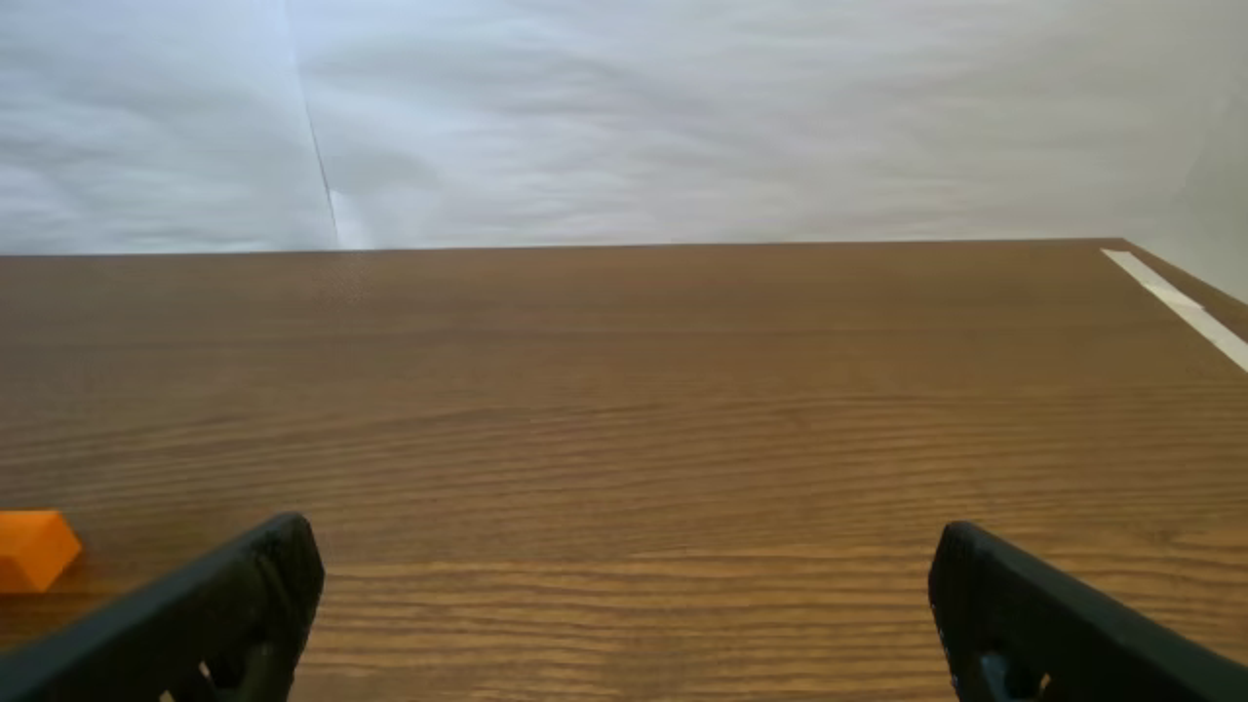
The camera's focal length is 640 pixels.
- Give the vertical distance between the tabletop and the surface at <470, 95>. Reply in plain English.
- Its height is 14.1 centimetres.
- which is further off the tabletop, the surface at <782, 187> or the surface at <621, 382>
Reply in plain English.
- It's the surface at <782, 187>.
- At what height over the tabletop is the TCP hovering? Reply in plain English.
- The drop is 17.5 centimetres.
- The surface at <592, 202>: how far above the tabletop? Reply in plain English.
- Its height is 4.4 centimetres.
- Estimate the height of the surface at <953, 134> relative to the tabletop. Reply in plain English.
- It's 10.6 centimetres up.
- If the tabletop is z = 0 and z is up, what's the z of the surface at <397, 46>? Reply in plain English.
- It's 18.0 centimetres up.
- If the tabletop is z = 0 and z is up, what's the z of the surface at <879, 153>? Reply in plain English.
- It's 8.8 centimetres up.
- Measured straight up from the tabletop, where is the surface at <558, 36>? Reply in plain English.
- It's 18.7 centimetres up.
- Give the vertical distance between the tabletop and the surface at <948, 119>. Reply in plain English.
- Its height is 11.9 centimetres.
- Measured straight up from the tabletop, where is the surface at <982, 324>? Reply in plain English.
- Its height is 0.0 centimetres.
